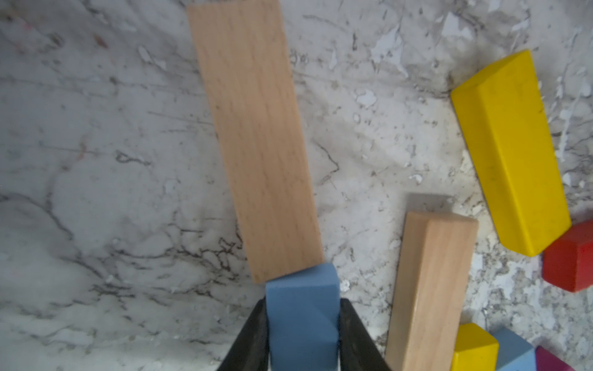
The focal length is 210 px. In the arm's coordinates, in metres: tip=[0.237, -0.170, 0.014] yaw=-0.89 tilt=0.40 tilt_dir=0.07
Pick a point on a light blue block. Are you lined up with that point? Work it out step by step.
Light blue block: at (303, 334)
Going straight down, the gripper lands at: (299, 306)
Gap right in the image ≈ -0.001 m
Gap up in the image ≈ 0.000 m
Image right, in the arm's axes = (cos(yaw), sin(yaw)) = (cos(-0.89), sin(-0.89)) = (0.629, -0.777)
Image up, in the arm's axes = (-sin(yaw), cos(yaw)) = (0.777, 0.629)
Move = gap right × image right + gap up × image up = -0.001 × (0.629, -0.777) + 0.000 × (0.777, 0.629) = (-0.001, 0.001) m
Target = tip + move = (0.237, -0.170) + (-0.001, 0.001) = (0.236, -0.169) m
Distance to move = √((-0.001)² + 0.001²) = 0.001 m
Lined up (within 0.02 m)? 0.001 < 0.02, so yes
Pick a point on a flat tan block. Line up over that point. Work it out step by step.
Flat tan block: at (257, 138)
Going straight down, the gripper lands at: (299, 306)
Gap right in the image ≈ -0.017 m
Gap up in the image ≈ 0.069 m
Image right, in the arm's axes = (cos(yaw), sin(yaw)) = (cos(-0.89), sin(-0.89)) = (0.629, -0.777)
Image up, in the arm's axes = (-sin(yaw), cos(yaw)) = (0.777, 0.629)
Move = gap right × image right + gap up × image up = -0.017 × (0.629, -0.777) + 0.069 × (0.777, 0.629) = (0.043, 0.057) m
Target = tip + move = (0.237, -0.170) + (0.043, 0.057) = (0.280, -0.113) m
Distance to move = √(0.043² + 0.057²) = 0.071 m
Lined up to begin with (within 0.02 m)? 0.071 ≥ 0.02, so no
